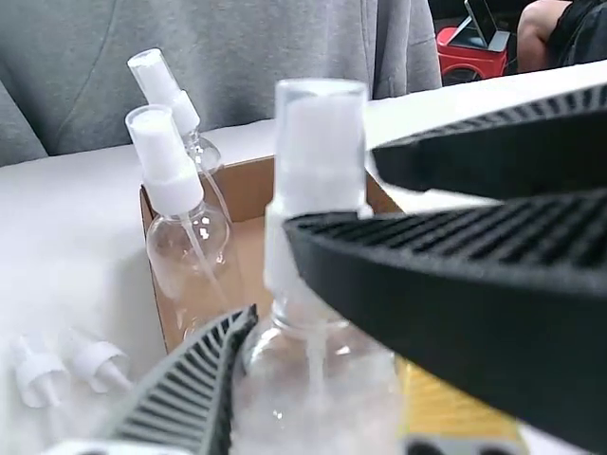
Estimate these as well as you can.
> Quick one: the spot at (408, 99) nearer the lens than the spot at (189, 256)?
no
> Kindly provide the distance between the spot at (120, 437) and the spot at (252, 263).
10.2 in
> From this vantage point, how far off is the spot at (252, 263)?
13.1 in
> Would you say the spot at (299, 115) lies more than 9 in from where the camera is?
no
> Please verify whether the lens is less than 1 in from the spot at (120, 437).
no
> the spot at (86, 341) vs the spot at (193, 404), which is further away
the spot at (86, 341)
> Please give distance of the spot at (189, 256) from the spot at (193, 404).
6.0 in
